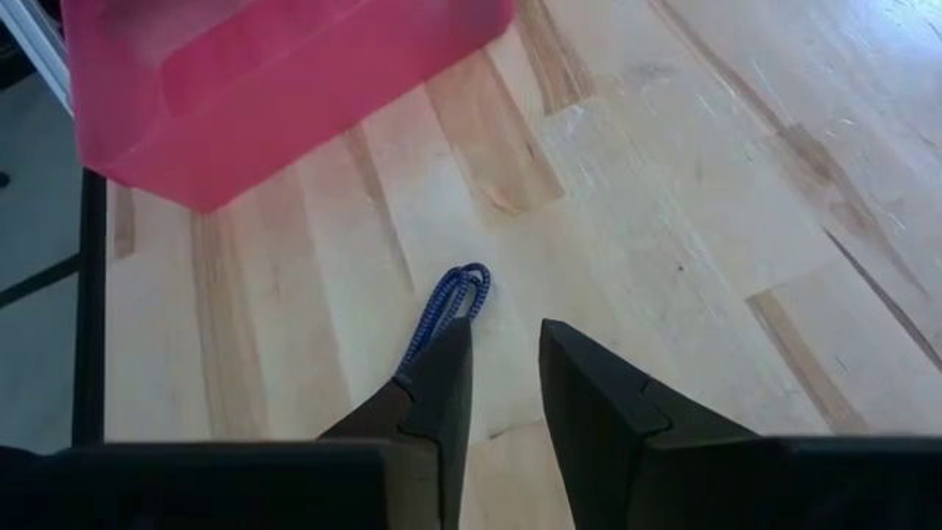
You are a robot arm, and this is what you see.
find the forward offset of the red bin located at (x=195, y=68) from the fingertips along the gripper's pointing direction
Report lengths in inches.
11.3 in.
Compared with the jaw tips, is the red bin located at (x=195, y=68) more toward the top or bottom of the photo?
Top.
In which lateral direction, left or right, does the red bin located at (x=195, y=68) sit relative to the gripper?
Left.
